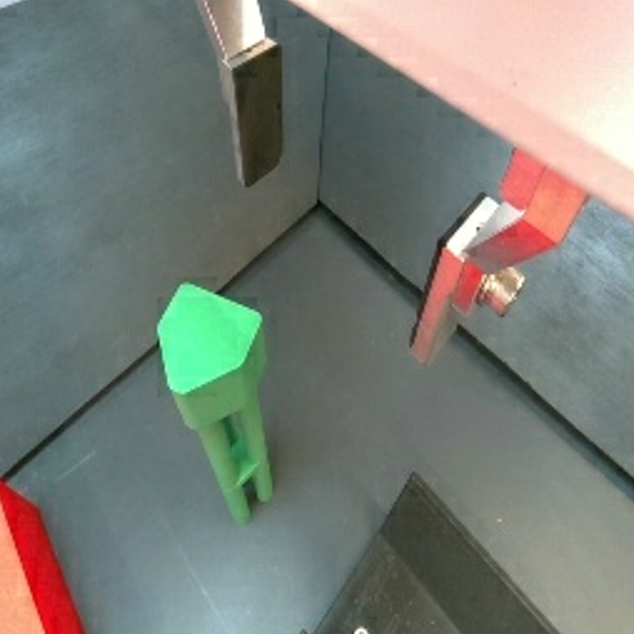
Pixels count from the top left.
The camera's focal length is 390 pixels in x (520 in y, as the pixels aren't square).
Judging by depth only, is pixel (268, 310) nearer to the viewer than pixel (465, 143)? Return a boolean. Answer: False
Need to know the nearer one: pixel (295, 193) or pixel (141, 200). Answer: Pixel (141, 200).
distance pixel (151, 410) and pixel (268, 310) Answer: 11.6 cm.
